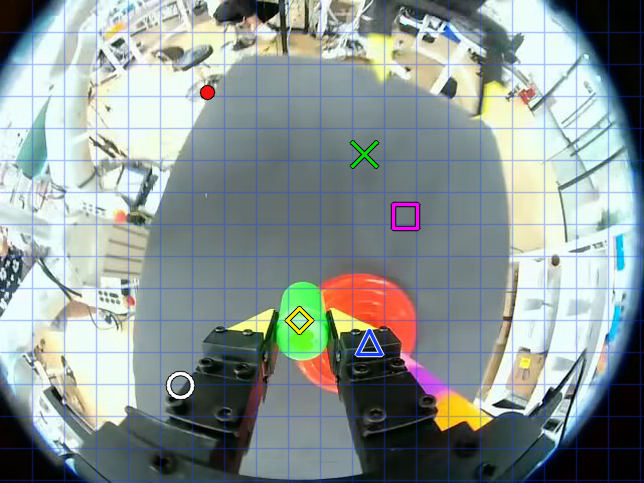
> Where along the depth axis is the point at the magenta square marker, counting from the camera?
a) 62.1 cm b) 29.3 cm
b
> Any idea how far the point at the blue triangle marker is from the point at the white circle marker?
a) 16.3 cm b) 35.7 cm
b
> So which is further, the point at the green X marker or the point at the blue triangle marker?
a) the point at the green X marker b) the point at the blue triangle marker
a
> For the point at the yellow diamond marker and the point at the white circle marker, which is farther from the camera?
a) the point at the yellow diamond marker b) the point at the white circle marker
b
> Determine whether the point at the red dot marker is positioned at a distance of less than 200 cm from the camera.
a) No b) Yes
b
